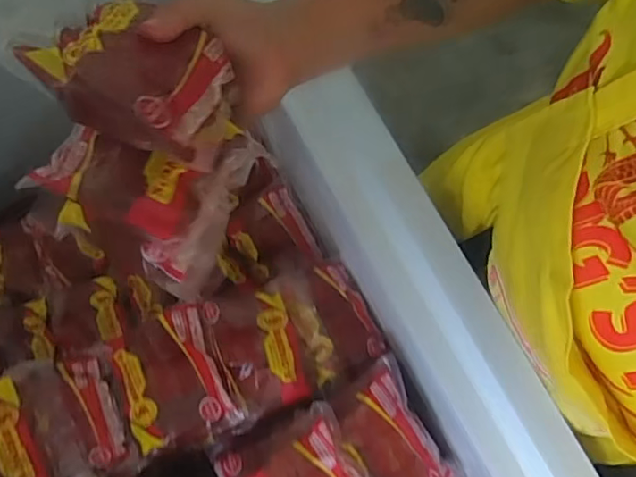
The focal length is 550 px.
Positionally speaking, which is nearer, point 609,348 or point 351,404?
point 609,348

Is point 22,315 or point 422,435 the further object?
point 22,315

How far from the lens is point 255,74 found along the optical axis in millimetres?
412

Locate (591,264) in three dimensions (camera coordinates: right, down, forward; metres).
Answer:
(0.123, 0.013, 0.250)

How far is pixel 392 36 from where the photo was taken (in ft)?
1.352

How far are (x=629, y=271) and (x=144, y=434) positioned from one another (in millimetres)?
439

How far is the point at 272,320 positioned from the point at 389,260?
0.441 ft

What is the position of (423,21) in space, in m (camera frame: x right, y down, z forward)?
(0.075, -0.152, 0.409)

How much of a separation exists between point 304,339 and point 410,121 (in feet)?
3.962

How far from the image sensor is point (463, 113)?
1650 mm

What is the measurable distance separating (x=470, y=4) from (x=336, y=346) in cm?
33.2

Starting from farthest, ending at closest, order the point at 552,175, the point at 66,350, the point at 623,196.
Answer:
the point at 66,350 > the point at 552,175 > the point at 623,196

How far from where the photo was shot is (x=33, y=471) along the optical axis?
1.611 ft

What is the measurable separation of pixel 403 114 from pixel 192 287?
1338 millimetres

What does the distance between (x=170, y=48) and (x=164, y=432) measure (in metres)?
0.348

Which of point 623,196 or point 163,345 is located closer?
point 623,196

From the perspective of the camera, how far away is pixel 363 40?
40.9cm

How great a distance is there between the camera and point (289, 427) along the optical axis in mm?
514

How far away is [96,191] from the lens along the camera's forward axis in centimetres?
35.7

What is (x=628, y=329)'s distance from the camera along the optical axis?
0.243m

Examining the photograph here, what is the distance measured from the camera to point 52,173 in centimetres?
36.1

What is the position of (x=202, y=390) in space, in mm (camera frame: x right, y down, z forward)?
(-113, 150, 519)

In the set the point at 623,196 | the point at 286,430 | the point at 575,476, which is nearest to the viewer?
the point at 623,196
